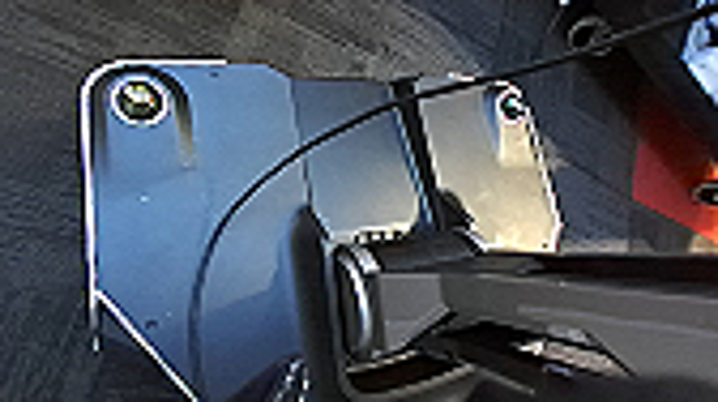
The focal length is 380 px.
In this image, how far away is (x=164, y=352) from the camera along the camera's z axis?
37.6 centimetres

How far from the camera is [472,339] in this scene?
12.00 inches

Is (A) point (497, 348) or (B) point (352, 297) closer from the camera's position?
(A) point (497, 348)

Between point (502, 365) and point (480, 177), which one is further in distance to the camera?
point (480, 177)

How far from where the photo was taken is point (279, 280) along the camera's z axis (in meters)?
0.436

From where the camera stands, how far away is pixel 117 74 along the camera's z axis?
409mm

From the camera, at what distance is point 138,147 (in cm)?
40.6

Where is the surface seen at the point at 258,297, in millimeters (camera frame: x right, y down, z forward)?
(-105, 94, 422)

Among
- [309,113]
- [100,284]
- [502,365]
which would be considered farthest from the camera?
[309,113]

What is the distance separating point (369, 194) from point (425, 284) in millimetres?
242

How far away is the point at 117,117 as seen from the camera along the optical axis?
15.81 inches

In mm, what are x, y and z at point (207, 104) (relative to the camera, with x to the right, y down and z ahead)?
(-171, -125, 447)

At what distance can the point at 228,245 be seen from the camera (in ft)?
1.383

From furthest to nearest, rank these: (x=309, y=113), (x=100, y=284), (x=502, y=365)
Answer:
1. (x=309, y=113)
2. (x=100, y=284)
3. (x=502, y=365)

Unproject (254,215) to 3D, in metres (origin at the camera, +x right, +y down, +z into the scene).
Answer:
(-0.114, 0.005, 0.440)

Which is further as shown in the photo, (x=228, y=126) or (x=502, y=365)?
(x=228, y=126)

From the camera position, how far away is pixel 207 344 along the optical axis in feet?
1.287

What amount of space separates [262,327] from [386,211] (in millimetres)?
229

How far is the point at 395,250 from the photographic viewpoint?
0.409 metres

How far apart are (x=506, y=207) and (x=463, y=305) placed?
0.364 metres

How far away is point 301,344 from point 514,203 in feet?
1.306

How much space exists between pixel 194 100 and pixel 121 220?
156mm

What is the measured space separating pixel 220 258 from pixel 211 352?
0.317 ft
